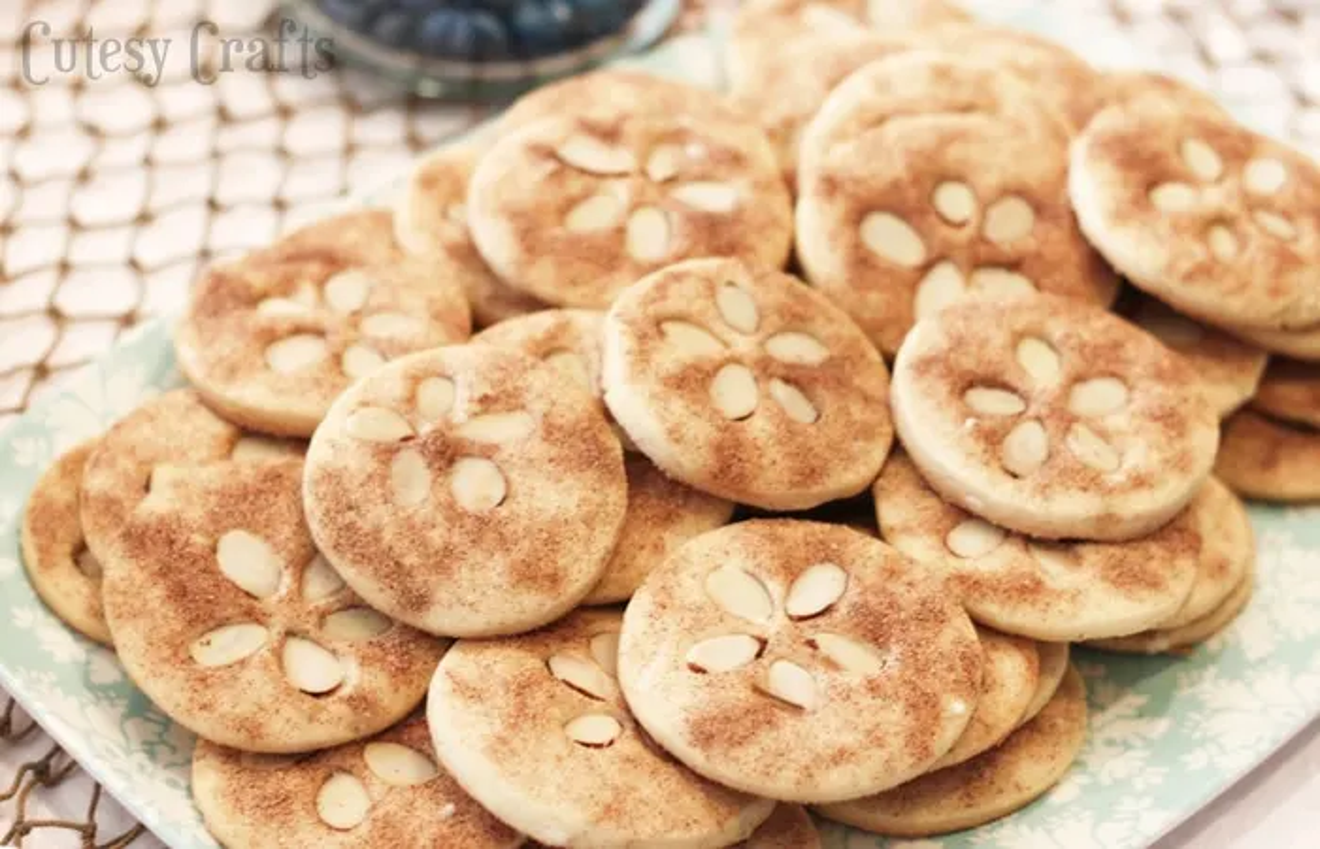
Estimate the distance from the camera to the round sugar cookie at (800, 663). (in cm) No need to be exact.
=> about 44 cm
For this image, determine the depth of point (574, 40). (in cm) No need to be exact.
=> about 62 cm
point (791, 617) further from lens than the sliced almond at (596, 155)
Yes or no?
=> no
So how far away from us is point (76, 140) in this picture? (in cm) No need to be exact.
=> about 61 cm
Camera distance of point (549, 640)? (in cm) No need to be exact.
=> about 46 cm
Not the pixel distance, the real one: how far is point (791, 617) from the round sugar cookie at (800, 663)? (in cm) No need to be exact.
=> about 1 cm
